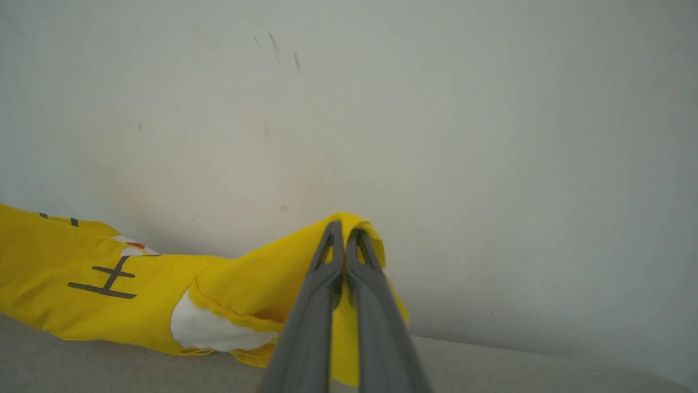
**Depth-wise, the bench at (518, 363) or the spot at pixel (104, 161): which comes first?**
the bench at (518, 363)

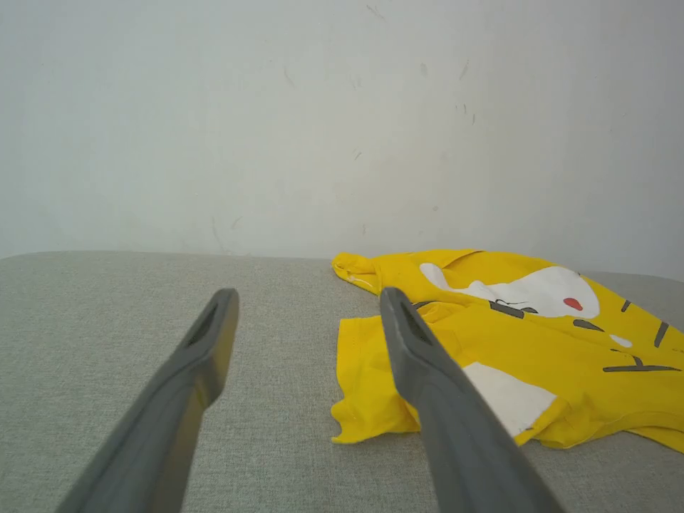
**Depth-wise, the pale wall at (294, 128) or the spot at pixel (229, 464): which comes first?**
the spot at pixel (229, 464)

